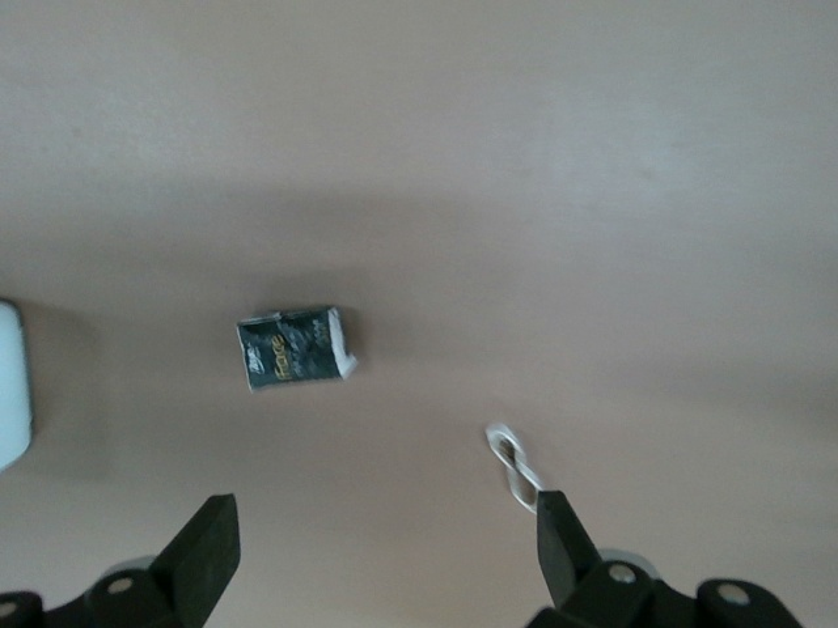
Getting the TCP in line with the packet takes 8cm left and 1cm up.
